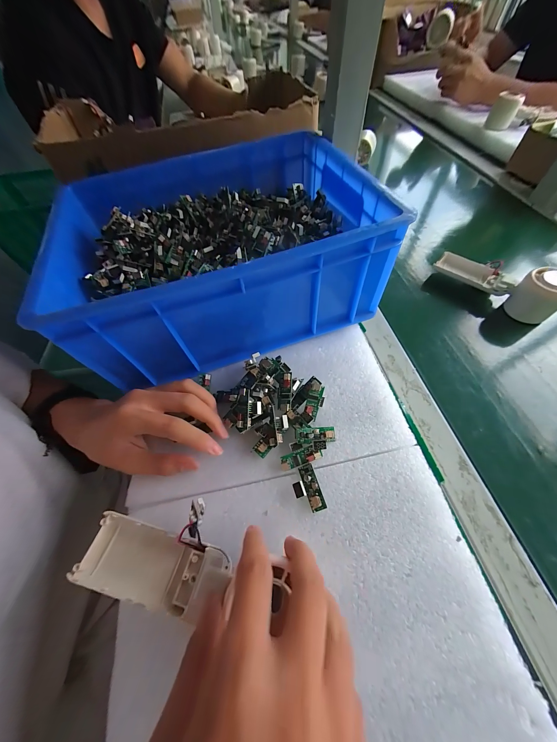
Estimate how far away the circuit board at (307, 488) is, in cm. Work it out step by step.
Endpoints: (299, 466), (315, 512)
Real span: about 4.3 cm
Apparent span = sqrt((315 - 299)^2 + (512 - 466)^2) = 49 px
Focal length: about 250 px
Depth = focal length * real span / apparent span = 250 * 4.3 / 49 = 21.9 cm
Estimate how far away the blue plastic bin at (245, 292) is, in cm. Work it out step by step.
Endpoints: (19, 310), (414, 215)
Real span: about 49.4 cm
Apparent span = sqrt((414 - 19)^2 + (310 - 215)^2) = 406 px
Depth = focal length * real span / apparent span = 250 * 49.4 / 406 = 30.4 cm
